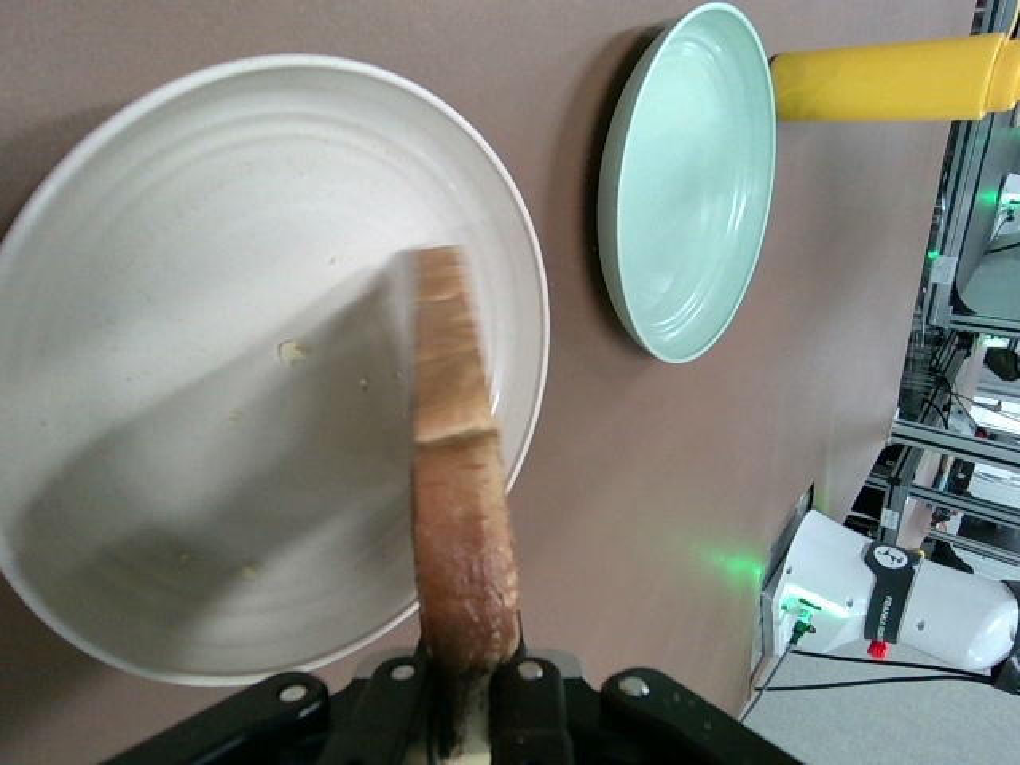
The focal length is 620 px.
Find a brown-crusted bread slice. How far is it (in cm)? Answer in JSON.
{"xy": [464, 528], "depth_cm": 11.2}
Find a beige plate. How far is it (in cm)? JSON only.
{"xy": [193, 400], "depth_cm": 17.8}
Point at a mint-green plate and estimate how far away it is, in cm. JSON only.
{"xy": [686, 177], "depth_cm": 37.5}
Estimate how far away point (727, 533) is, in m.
0.63
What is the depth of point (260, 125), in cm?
17.3
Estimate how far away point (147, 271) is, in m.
0.16
